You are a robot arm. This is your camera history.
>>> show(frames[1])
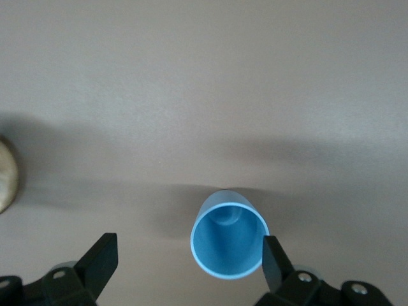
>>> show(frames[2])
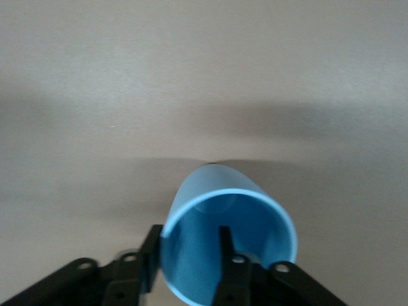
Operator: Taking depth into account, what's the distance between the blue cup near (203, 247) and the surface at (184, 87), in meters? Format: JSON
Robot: {"value_m": 0.138}
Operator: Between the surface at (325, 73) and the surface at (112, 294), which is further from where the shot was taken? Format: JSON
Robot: {"value": "surface at (325, 73)"}
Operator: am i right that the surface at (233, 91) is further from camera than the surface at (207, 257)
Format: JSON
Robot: {"value": true}
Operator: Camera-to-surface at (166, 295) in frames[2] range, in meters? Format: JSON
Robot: {"value_m": 0.268}
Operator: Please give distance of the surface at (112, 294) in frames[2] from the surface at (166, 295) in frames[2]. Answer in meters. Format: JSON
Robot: {"value_m": 0.208}
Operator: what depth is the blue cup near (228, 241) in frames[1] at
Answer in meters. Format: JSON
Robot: {"value_m": 0.310}
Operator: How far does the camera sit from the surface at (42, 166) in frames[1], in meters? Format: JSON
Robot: {"value_m": 0.345}
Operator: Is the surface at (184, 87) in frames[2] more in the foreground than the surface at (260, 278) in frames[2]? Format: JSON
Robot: {"value": false}
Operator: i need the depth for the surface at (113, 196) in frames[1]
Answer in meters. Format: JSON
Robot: {"value_m": 0.348}
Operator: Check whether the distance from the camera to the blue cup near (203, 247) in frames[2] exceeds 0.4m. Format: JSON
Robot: {"value": false}
